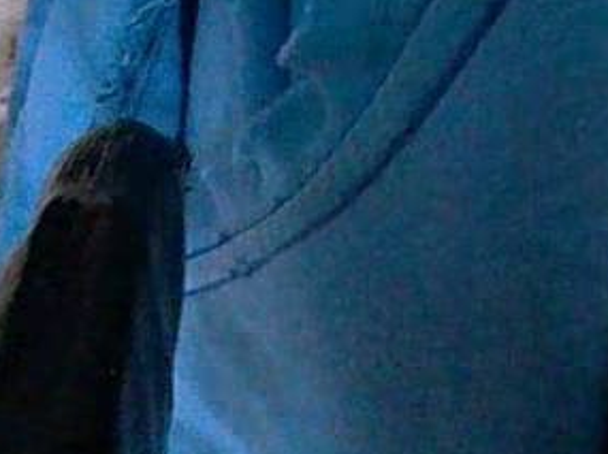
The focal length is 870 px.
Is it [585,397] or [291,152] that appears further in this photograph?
[291,152]

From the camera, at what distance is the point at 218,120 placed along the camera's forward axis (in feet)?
0.347

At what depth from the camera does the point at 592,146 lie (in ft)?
0.207

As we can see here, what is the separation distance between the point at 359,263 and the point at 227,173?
2.8 centimetres

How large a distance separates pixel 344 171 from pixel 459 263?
0.015 meters

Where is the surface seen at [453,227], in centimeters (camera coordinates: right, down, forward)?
(1.2, 0.0, 7.1)

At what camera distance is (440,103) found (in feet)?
0.227

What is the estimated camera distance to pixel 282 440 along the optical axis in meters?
0.103

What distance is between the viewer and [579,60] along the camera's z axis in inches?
2.44

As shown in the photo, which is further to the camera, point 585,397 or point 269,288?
point 269,288

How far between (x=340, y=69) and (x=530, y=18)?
0.021m

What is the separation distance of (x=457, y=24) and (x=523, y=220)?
0.016 metres

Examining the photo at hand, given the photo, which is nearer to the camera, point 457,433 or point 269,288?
point 457,433

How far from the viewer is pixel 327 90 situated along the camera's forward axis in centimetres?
8.1

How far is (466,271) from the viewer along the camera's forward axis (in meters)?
0.071

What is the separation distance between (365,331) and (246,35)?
3.7cm

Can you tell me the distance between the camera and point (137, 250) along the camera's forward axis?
0.233 ft

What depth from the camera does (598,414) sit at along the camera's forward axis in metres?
0.067

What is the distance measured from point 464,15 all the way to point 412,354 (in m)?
0.030

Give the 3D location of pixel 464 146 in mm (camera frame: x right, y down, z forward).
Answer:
(13, -6, 68)

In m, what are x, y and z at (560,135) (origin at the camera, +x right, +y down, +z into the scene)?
(0.019, -0.007, 0.064)
